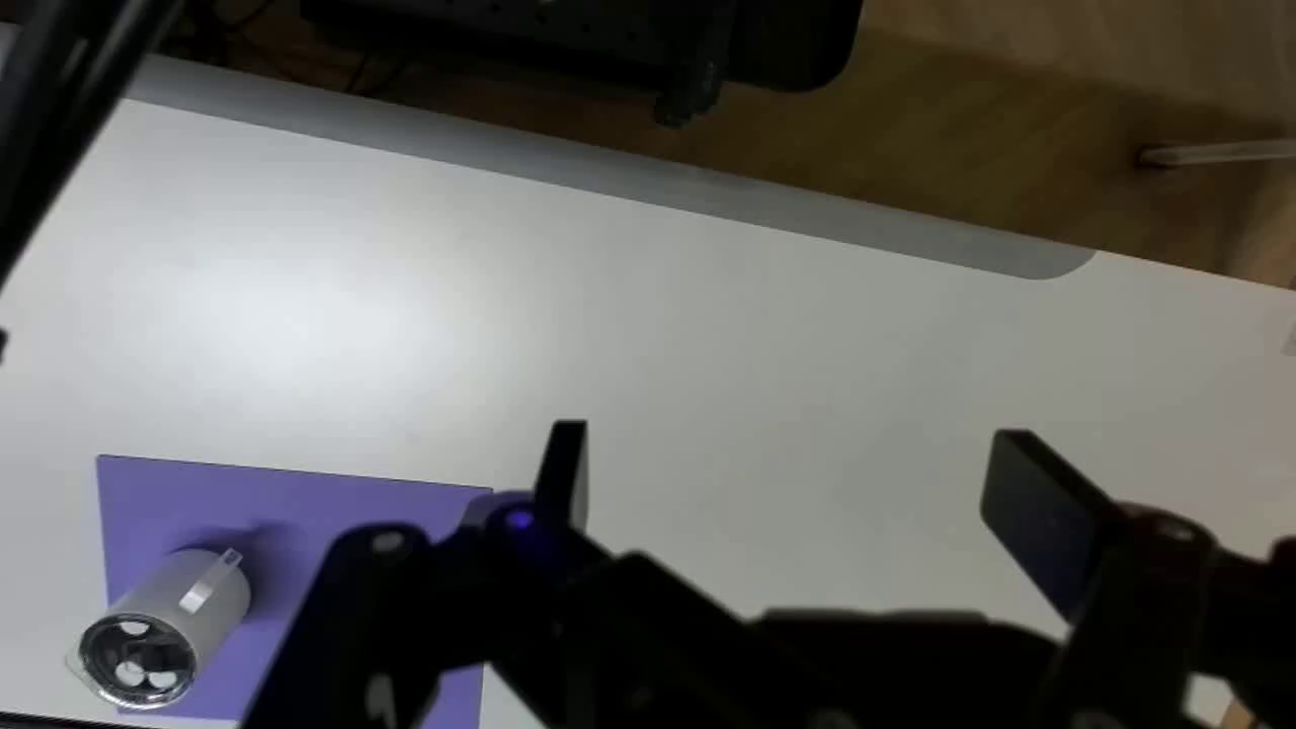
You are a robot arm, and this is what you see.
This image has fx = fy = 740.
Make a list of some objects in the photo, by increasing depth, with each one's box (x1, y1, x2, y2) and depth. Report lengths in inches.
white cylindrical flashlight: [66, 549, 251, 710]; 22.4 in
purple mat: [97, 456, 488, 729]; 25.3 in

